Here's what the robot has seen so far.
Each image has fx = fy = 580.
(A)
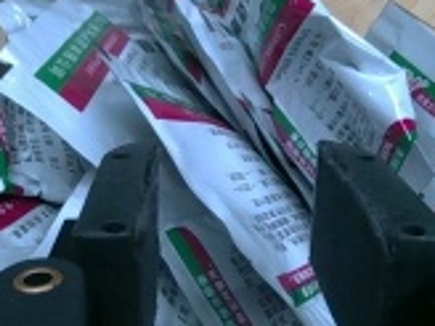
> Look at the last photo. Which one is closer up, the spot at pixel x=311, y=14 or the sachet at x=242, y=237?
The sachet at x=242, y=237.
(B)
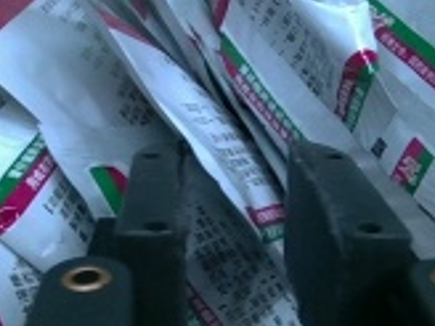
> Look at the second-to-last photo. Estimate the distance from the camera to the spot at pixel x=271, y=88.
18.1 cm.
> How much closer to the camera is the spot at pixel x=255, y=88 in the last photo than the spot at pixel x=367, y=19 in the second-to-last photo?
4.4 cm.
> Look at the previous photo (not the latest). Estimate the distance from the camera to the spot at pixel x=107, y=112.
14.0 cm.
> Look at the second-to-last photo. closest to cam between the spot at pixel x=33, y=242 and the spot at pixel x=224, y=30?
The spot at pixel x=33, y=242.
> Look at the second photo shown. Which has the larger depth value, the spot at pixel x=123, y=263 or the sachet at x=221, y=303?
The sachet at x=221, y=303.
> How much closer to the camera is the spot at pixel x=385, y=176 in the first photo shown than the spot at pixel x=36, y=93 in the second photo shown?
2.3 cm.
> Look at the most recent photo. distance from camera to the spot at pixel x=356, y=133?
13.1 cm.
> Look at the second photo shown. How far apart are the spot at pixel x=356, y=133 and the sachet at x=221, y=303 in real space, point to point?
5.0 cm.
